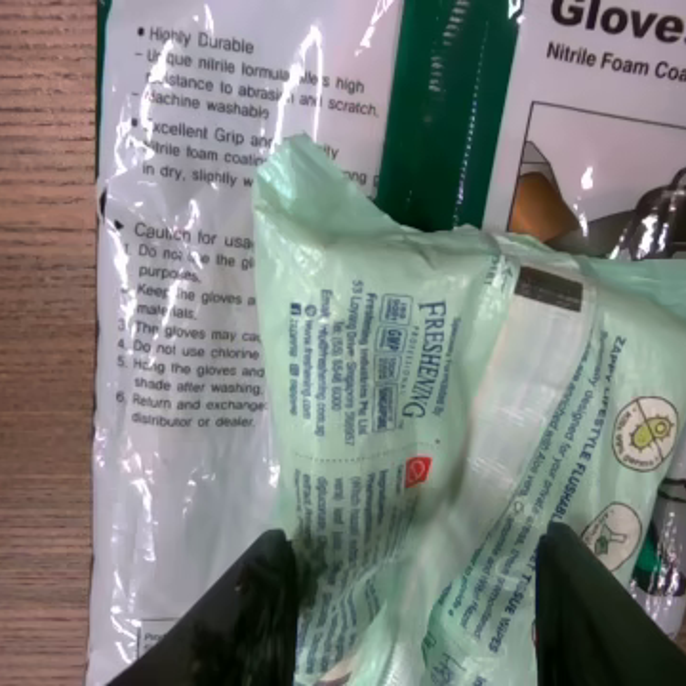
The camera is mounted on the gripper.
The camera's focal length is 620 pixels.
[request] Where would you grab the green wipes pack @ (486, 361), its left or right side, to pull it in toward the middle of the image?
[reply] Left.
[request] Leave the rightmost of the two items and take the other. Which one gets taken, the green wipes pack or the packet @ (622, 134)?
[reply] The green wipes pack.
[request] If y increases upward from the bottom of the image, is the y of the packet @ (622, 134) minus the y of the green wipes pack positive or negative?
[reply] Positive.
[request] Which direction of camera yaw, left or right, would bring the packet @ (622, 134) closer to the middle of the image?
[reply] Right.
